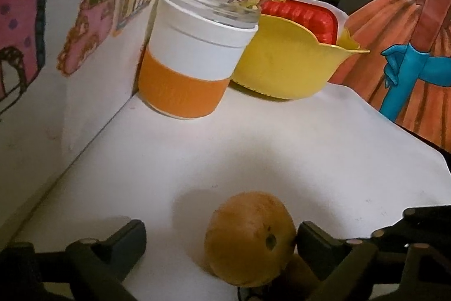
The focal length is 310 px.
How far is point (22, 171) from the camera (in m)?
0.10
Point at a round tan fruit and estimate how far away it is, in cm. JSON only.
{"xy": [251, 232], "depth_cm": 14.2}
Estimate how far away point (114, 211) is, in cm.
17.0
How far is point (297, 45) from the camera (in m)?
0.27
